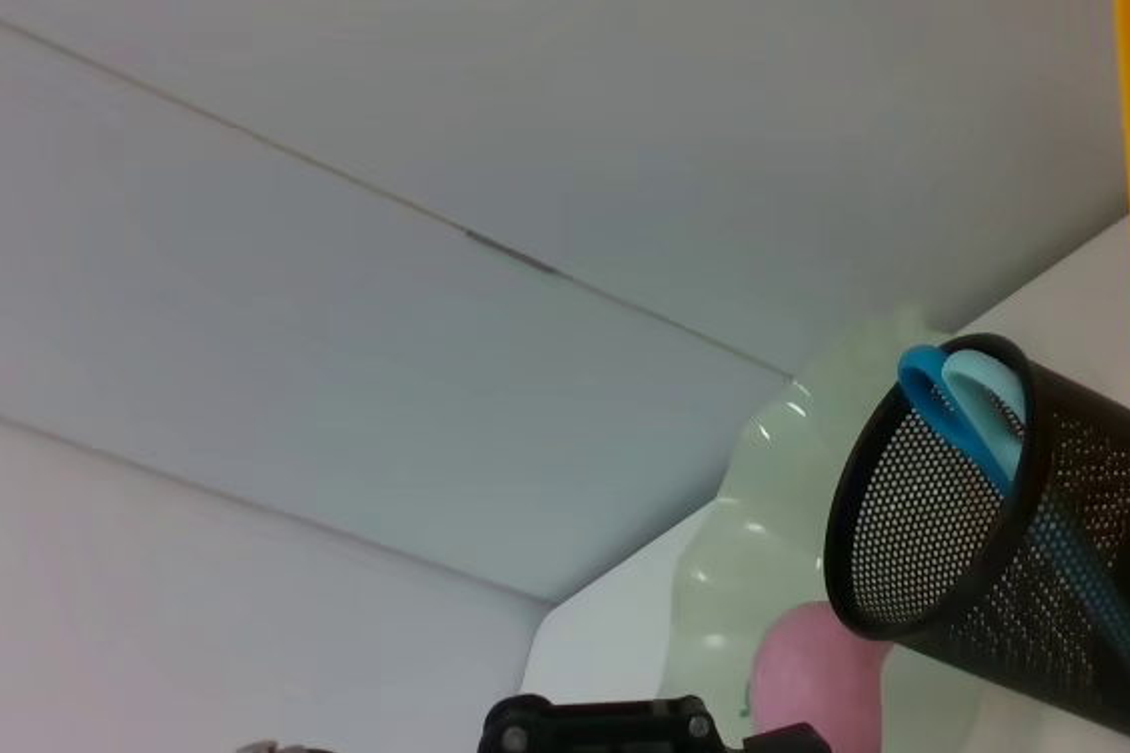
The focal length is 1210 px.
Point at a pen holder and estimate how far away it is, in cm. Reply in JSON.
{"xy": [924, 505], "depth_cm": 34.3}
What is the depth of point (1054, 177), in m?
0.451
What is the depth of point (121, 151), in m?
0.554
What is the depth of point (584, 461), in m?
0.731
